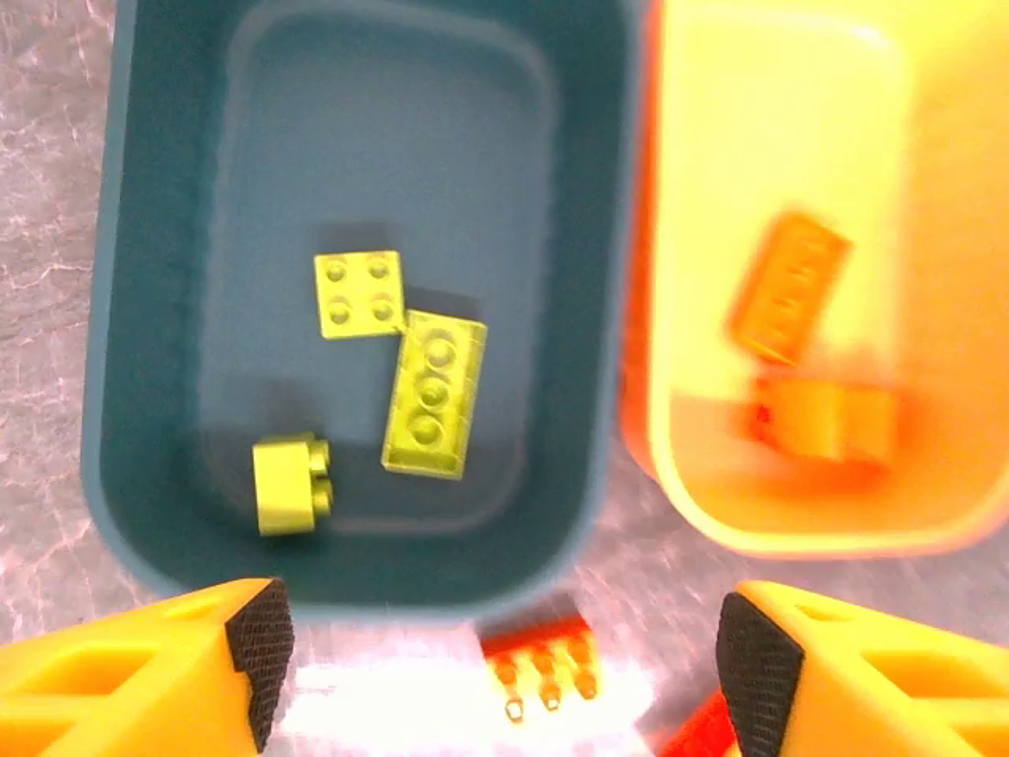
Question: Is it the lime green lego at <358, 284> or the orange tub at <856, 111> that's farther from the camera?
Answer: orange tub

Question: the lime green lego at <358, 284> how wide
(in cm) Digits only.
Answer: 3.3

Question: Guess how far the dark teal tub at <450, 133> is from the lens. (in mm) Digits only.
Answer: 261

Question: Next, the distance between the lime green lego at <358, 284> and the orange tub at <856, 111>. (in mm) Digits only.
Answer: 247

